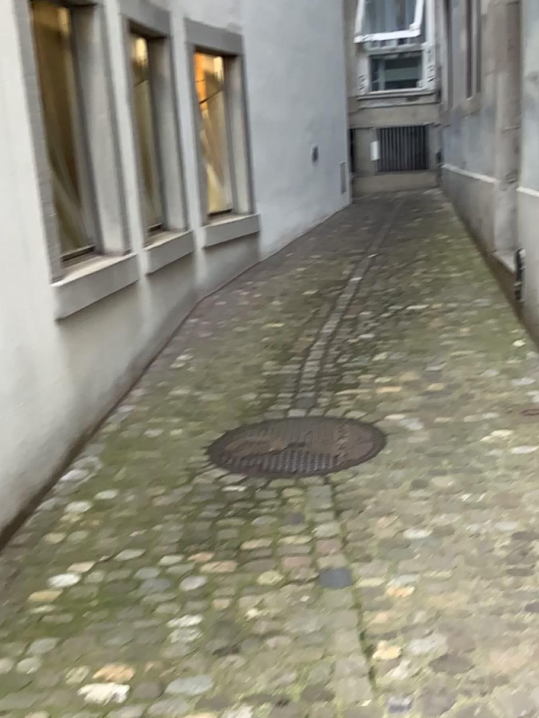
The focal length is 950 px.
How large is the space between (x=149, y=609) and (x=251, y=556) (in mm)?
403

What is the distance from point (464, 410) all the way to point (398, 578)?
4.83ft

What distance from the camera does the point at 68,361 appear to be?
13.0ft

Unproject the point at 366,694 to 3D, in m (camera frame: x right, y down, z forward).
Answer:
(0.24, 0.83, 2.29)

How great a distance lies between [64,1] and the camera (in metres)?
4.18

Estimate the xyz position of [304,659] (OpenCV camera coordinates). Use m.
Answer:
(0.09, 0.80, 2.46)

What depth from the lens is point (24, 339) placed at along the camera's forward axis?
348 centimetres

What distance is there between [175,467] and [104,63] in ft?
6.81

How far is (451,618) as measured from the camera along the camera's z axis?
2.56m

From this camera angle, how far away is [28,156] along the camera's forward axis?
140 inches

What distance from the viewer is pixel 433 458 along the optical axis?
3.63 metres

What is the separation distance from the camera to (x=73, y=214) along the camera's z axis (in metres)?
4.13

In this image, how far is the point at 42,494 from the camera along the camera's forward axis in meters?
3.58

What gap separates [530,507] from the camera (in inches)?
124

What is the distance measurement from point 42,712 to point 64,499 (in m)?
1.29

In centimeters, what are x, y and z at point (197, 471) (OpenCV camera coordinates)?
(-28, 45, 373)
